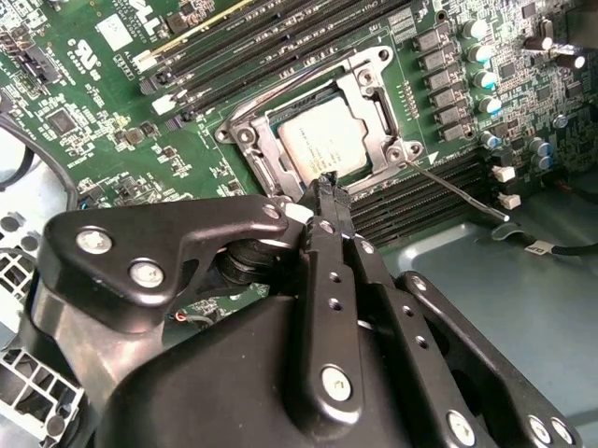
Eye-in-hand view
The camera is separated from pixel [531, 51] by 19.0 cm.
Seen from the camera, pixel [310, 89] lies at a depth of 19.3 cm.
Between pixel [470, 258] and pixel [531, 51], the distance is 11.7 cm.
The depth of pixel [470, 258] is 22.3 cm.
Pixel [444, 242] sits 24.2 cm from the camera.
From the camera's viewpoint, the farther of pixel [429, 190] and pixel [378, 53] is pixel [429, 190].
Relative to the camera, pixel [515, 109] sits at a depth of 20.5 cm.
